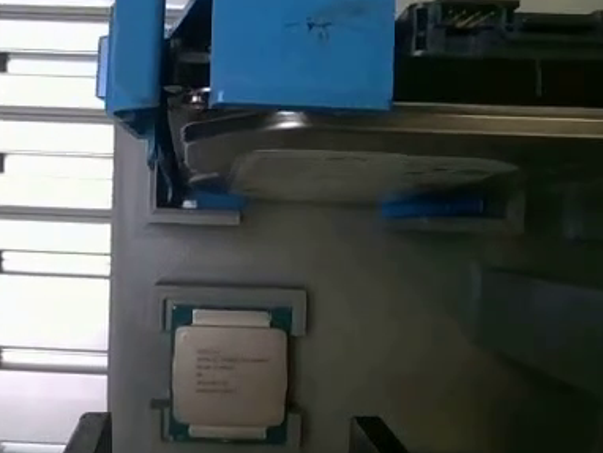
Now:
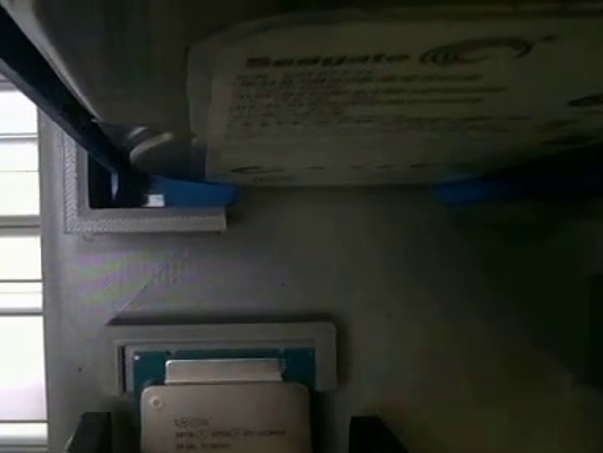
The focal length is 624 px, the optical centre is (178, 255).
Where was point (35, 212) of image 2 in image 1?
[108, 207]
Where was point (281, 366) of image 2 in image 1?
[269, 318]
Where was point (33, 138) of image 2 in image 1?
[109, 156]
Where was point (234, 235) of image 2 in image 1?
[243, 229]
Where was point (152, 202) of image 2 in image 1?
[188, 205]
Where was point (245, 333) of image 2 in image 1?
[246, 295]
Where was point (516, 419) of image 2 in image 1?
[426, 363]
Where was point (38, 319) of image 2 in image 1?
[106, 281]
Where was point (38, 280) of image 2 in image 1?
[107, 254]
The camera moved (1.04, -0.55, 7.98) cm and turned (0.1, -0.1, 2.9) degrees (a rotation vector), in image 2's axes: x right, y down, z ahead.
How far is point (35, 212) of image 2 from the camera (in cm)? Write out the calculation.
Same point in image 1: (108, 207)
Lens distortion: small
Corrected for the turn = (108, 207) rotated by (-0.1, 0.1, -2.9) degrees = (107, 212)
Shift in x = 107 - 35 = 72 px
Pixels from centre = 107 - 178 = -71 px
Depth = (focal length * move right - pixels from centre * move ahead) / shift = (624 * 1.04 - (-71) * 7.98) / 72 = (648.96 - (-566.58)) / 72 = 1215.54 / 72 = 16.9 cm
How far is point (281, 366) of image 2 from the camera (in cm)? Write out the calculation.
Same point in image 1: (269, 318)
Lens distortion: small
Corrected for the turn = (269, 318) rotated by (-0.1, 0.1, -2.9) degrees = (273, 314)
Shift in y = 314 - 366 = -52 px
Pixels from centre = 314 - 255 = 59 px
Depth = (focal length * move down - pixels from centre * move ahead) / shift = (624 * (-0.55) - 59 * 7.98) / (-52) = (-343.2 - 470.82) / (-52) = -814.02 / (-52) = 15.7 cm
